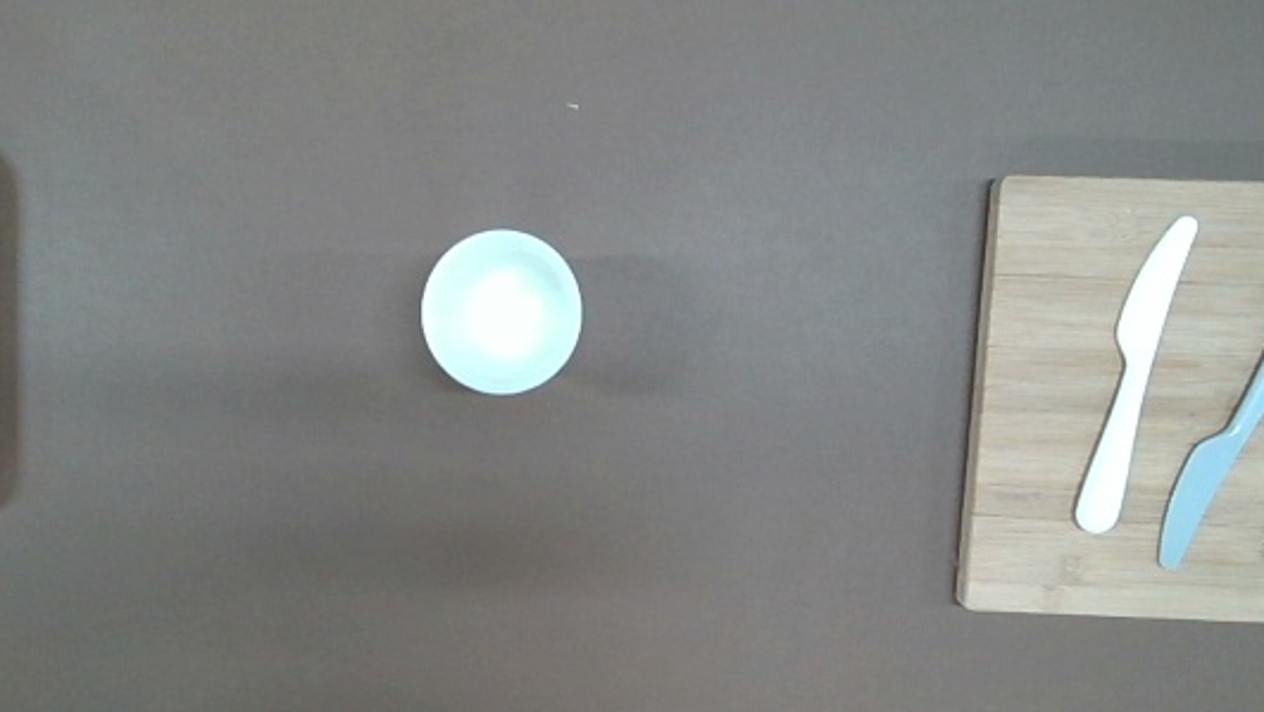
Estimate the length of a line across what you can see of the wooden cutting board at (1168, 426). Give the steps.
Physical size ≈ 23.7 cm
Endpoints: (1162, 615), (1178, 182)
Apparent size = √((1178 − 1162)² + (615 − 182)²) = 433 px
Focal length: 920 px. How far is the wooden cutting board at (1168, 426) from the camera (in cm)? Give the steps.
Distance from the camera = focal length × physical size ÷ apparent size = 920 × 23.7 ÷ 433 = 50.4 cm
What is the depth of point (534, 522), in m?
0.531
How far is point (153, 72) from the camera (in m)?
0.504
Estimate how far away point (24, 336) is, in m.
0.526
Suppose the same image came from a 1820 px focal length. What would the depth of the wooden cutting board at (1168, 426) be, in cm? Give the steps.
Distance from the camera = focal length × physical size ÷ apparent size = 1820 × 23.7 ÷ 433 = 99.6 cm
